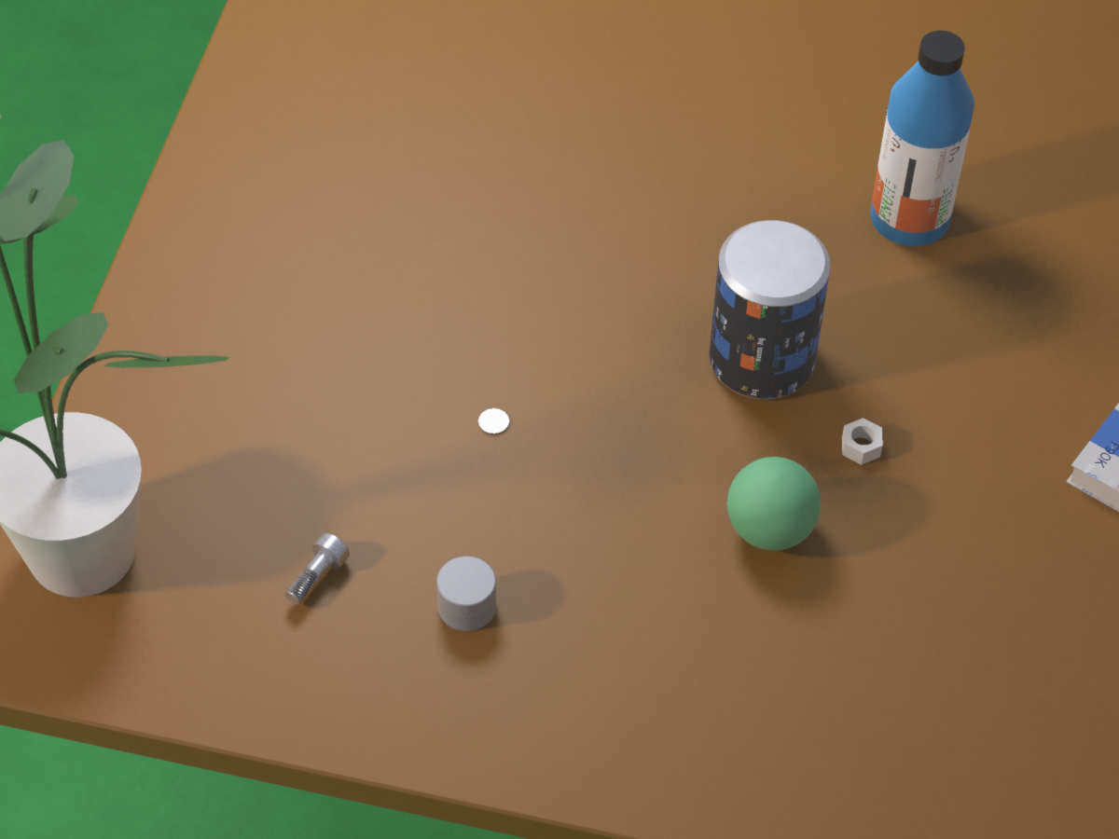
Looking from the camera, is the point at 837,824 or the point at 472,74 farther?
the point at 472,74

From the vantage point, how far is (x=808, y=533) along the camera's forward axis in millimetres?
1639

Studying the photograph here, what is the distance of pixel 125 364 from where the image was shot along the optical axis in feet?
4.674

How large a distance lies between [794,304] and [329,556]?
1.130 feet

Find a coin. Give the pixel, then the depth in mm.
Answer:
(493,421), 1721 mm

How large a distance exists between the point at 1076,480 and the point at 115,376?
2.163 feet

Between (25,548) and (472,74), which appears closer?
(25,548)

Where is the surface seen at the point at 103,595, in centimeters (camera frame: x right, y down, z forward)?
(-29.5, 11.4, 163.6)

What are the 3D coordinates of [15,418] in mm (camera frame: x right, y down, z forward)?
(-619, -2, 2872)

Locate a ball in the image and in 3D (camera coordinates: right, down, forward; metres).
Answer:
[773, 503], at (0.137, 0.054, 1.619)

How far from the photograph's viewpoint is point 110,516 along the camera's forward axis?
61.66 inches

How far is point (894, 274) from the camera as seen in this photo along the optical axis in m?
1.806

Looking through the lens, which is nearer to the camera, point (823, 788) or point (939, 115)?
point (823, 788)

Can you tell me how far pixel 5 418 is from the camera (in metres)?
2.872

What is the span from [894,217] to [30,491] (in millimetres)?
642

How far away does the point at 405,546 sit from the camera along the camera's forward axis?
5.452 ft

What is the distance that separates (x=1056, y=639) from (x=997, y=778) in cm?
11.2

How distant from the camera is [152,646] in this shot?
161.4cm

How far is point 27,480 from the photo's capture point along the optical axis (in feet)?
5.189
